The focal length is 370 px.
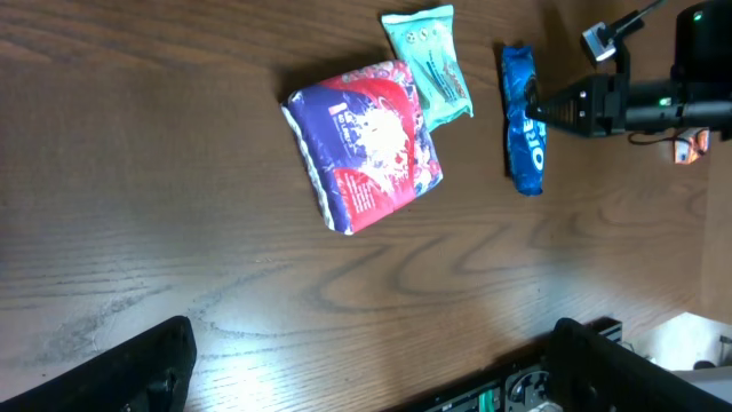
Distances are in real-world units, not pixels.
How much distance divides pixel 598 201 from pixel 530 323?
0.775ft

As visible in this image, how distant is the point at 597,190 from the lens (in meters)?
0.608

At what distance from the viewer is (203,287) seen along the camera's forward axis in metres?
0.335

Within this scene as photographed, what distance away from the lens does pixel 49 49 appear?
0.269 m

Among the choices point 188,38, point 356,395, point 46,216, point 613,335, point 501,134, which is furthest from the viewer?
point 613,335

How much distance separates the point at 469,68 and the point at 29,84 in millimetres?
422

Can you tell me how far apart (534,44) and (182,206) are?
1.588 ft

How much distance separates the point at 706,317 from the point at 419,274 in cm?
86.0

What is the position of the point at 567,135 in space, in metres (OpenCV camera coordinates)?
(0.299, -0.108, 0.559)

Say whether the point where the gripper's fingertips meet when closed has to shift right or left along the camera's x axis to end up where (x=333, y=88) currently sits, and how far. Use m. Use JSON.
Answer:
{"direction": "left", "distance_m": 0.030}

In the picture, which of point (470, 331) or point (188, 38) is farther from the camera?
point (470, 331)

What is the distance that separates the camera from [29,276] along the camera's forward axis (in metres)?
0.276

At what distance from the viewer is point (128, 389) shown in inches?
2.82

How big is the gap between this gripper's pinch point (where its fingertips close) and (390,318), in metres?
0.356

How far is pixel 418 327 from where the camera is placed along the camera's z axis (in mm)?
457

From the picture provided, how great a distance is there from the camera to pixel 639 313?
714mm

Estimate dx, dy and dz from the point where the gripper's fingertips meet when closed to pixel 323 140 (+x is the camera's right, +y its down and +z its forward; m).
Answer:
(-0.039, -0.090, 0.221)

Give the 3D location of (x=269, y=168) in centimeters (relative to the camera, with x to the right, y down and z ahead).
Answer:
(-9.5, -3.6, 35.3)

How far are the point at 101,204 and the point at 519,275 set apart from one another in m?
0.505

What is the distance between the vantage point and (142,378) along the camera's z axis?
75 millimetres

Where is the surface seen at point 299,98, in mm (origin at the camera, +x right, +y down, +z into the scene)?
(-59, -89, 308)

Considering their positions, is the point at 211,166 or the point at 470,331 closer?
the point at 211,166

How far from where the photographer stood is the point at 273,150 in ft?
1.158

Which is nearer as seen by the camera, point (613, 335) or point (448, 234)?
point (448, 234)

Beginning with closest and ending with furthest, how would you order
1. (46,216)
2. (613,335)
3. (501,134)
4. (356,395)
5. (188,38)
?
(46,216) → (188,38) → (356,395) → (501,134) → (613,335)

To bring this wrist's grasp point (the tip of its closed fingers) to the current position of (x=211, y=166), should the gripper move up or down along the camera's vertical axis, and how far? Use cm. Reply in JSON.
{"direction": "up", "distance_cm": 6.9}

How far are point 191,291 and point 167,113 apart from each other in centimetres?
15.5
